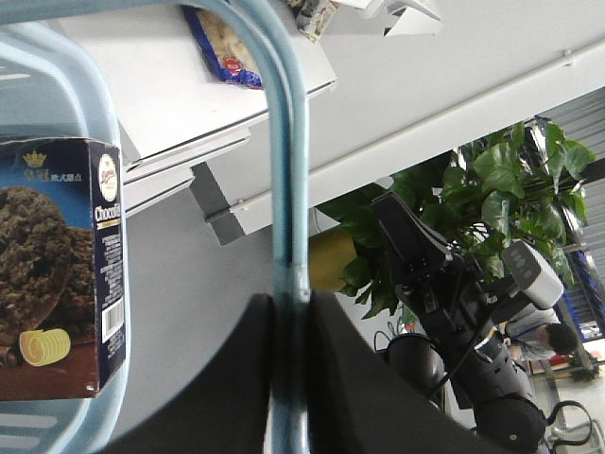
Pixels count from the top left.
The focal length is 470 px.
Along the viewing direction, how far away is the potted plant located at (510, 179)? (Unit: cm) about 149.1 centimetres
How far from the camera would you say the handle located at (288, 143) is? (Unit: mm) about 109 millimetres
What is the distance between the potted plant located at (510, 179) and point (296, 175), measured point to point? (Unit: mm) about 1553 millimetres
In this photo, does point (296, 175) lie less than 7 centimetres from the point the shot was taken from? no
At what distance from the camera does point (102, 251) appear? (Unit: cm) about 23.1 centimetres
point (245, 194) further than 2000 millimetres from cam no
